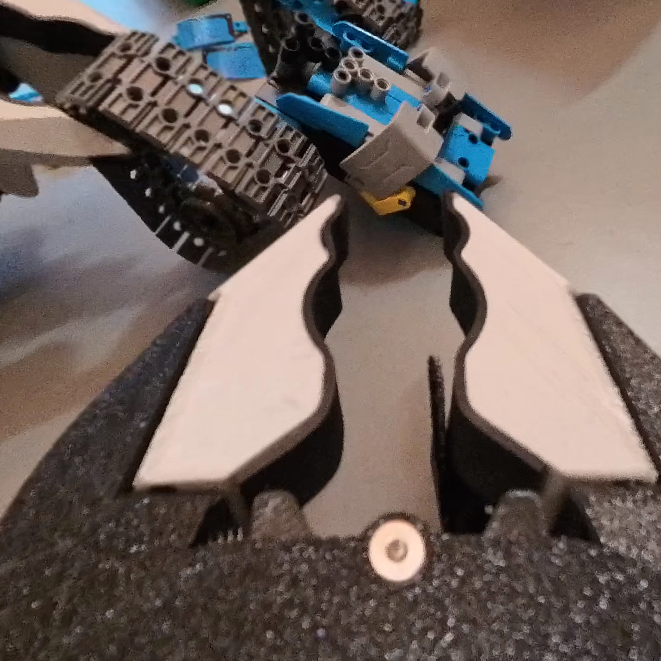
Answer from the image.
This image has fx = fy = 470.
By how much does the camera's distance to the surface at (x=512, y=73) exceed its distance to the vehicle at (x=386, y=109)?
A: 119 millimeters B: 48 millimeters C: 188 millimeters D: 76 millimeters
D
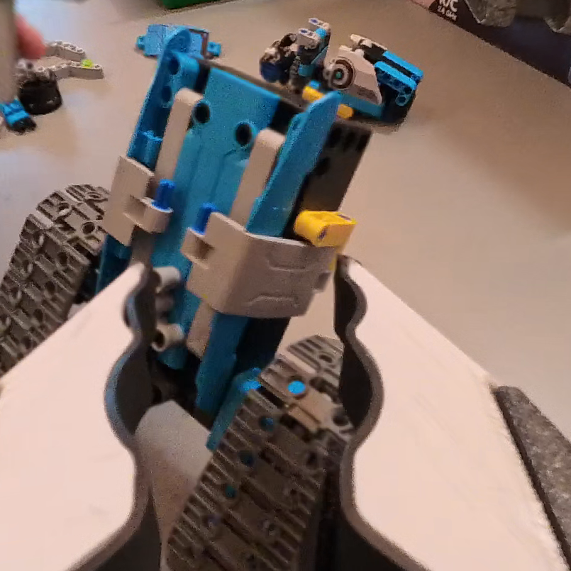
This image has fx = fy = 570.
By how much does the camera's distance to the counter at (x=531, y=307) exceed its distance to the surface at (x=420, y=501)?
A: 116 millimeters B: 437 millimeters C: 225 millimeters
C
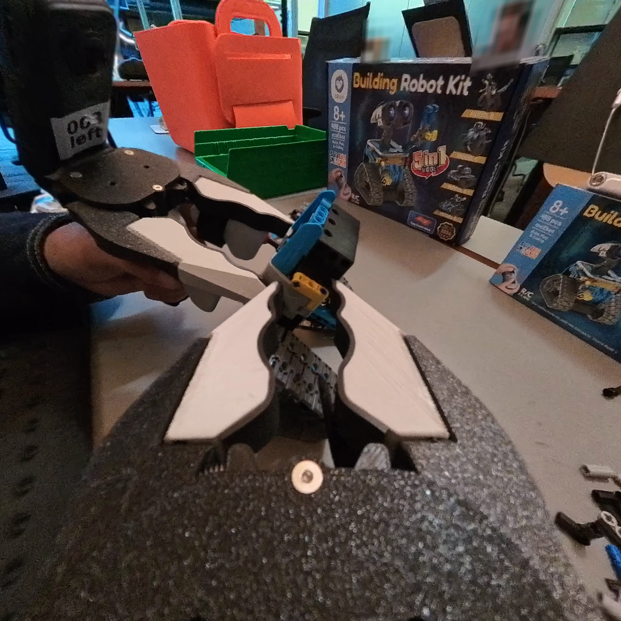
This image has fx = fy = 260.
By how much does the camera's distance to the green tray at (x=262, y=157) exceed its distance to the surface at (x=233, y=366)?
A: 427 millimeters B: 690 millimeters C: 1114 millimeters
A
